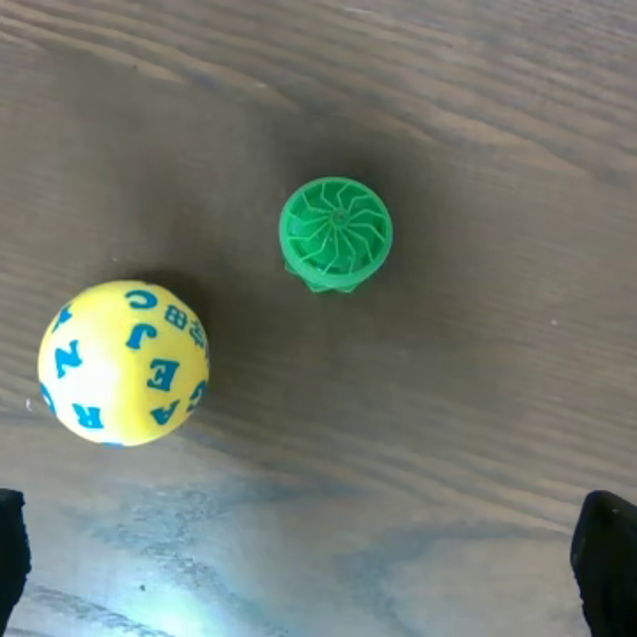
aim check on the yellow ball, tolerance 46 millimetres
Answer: no
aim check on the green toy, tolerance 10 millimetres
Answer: no
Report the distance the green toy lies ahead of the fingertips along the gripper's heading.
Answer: roughly 176 millimetres
